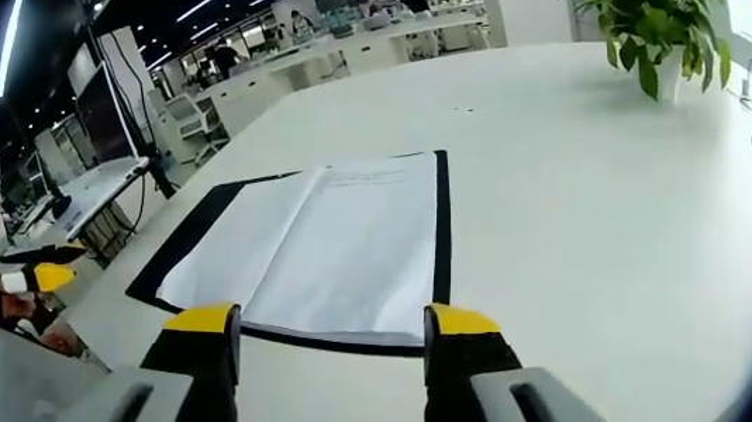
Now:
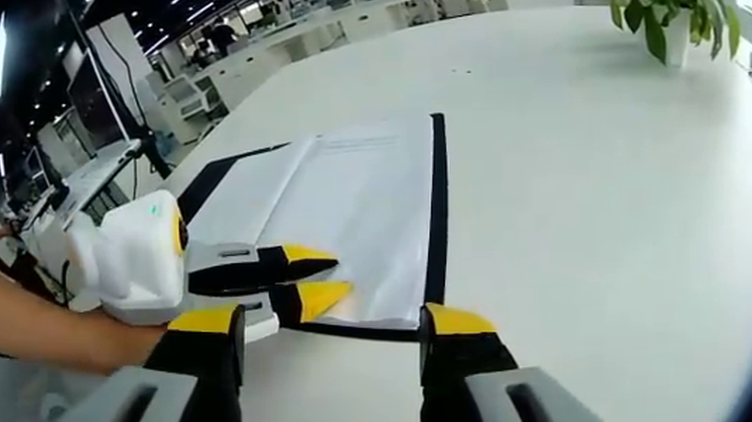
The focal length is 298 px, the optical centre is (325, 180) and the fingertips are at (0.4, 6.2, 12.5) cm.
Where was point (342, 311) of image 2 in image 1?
[352, 328]
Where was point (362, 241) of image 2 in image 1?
[370, 267]
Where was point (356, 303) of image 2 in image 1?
[364, 317]
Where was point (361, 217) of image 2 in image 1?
[368, 246]
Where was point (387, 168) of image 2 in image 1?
[395, 200]
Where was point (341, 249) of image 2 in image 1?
[349, 274]
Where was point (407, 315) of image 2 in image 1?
[413, 330]
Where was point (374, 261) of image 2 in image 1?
[381, 283]
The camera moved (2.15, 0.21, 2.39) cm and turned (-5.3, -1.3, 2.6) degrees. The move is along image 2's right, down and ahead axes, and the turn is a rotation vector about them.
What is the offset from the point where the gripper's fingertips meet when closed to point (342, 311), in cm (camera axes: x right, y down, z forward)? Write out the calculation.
Same point in image 1: (352, 328)
Lens distortion: too large to triangulate
Depth: about 21.3 cm
Right of the camera: about 1.3 cm
Down from the camera: about 10.0 cm
Offset = (right, down, depth) - fingertips = (1.3, 10.0, 21.3) - (0.4, 6.2, 12.5) = (0.9, 3.8, 8.8) cm
Is that point where the fingertips would close? no
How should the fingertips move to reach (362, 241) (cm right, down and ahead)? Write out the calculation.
Same point in image 1: (370, 267)
Lens distortion: too large to triangulate
Depth: about 26.2 cm
Right of the camera = (x - centre x) * depth / focal length = (362 - 325) * 26.2 / 298 = 3.3 cm
Down from the camera = (y - centre y) * depth / focal length = (241 - 180) * 26.2 / 298 = 5.4 cm
Offset = (right, down, depth) - fingertips = (3.3, 5.4, 26.2) - (0.4, 6.2, 12.5) = (2.9, -0.8, 13.7) cm
Is that point where the fingertips would close? no
